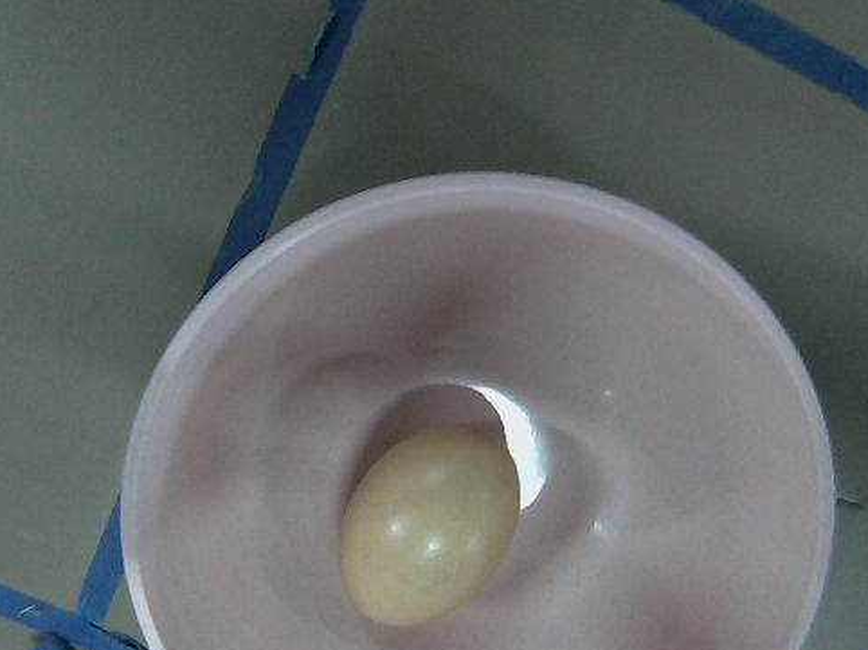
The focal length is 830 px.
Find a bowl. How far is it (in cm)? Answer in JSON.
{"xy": [652, 596], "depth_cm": 22.4}
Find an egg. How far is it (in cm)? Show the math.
Position in the image: (433, 512)
Edges: (430, 429), (430, 618)
Size in pixels = 618 − 429 = 189 px
True size ≈ 4.9 cm
Distance = focal length × true size ÷ size in pixels = 830 × 4.9 ÷ 189 = 21.5 cm
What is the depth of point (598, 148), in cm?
22.3
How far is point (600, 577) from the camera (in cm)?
23.9
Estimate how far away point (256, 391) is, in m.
0.20
